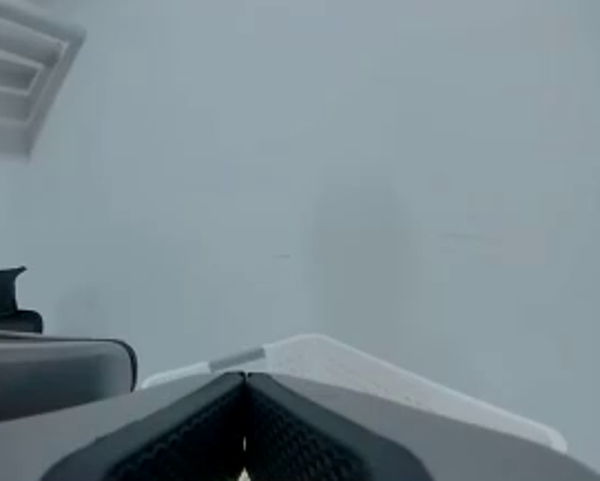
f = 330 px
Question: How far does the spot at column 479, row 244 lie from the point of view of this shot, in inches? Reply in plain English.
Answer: Close to 31 in.

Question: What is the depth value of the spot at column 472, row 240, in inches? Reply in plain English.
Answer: I'd estimate 31 in.

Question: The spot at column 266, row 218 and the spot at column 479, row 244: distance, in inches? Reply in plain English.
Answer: The distance is about 22 in.

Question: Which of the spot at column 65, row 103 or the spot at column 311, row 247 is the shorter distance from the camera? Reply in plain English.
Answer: That's the spot at column 311, row 247.

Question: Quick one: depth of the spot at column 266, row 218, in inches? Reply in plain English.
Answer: Maybe 37 in.

